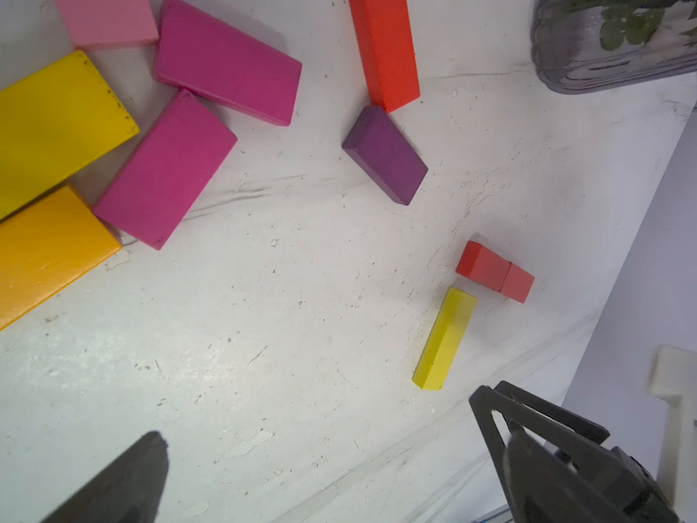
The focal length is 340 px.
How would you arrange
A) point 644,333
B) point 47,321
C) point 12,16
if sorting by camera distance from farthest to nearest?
1. point 644,333
2. point 47,321
3. point 12,16

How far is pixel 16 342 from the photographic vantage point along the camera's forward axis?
139 millimetres

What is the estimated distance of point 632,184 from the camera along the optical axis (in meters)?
0.501

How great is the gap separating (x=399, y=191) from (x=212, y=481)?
21.2cm

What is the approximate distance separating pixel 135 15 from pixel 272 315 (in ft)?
0.482

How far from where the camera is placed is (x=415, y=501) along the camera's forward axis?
38.9cm

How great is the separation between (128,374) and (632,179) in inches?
24.90

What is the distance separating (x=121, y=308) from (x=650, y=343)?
2.413 ft

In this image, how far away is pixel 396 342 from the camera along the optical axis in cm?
28.6

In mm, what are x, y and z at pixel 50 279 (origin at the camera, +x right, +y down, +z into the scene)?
(-115, 6, 128)

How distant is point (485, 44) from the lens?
0.247 meters

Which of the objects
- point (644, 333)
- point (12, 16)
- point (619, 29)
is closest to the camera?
point (12, 16)

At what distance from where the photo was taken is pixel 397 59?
19.2cm

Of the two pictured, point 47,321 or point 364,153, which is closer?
point 47,321

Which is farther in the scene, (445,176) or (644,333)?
(644,333)

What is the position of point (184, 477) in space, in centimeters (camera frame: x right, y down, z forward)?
(-9.9, 12.2, 20.4)

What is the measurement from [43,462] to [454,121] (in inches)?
11.96

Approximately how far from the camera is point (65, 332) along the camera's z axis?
14.8 cm

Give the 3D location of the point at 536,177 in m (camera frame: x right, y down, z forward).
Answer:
(0.186, -0.078, 0.341)

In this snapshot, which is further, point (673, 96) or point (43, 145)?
point (673, 96)

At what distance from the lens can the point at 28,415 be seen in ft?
0.488

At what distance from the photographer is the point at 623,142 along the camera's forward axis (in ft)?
1.445

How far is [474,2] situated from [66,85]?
240 millimetres
